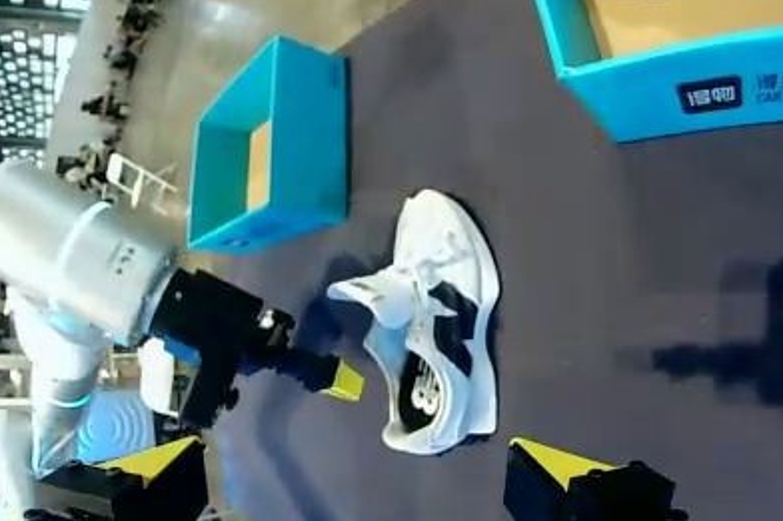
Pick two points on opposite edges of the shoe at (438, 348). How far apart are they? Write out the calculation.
True span ~ 22.6 cm
Opposite edges: (395, 235), (470, 433)
Span in pixels = sqrt((470 - 395)**2 + (433 - 235)**2) = 212 px
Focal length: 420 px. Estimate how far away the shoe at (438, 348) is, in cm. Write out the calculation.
Depth = focal length * true span / span in pixels = 420 * 22.6 / 212 = 44.8 cm
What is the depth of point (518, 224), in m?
0.421
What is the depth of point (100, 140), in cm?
613.5
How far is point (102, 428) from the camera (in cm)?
281.0
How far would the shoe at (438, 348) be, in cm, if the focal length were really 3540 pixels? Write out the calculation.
Depth = focal length * true span / span in pixels = 3540 * 22.6 / 212 = 377.4 cm
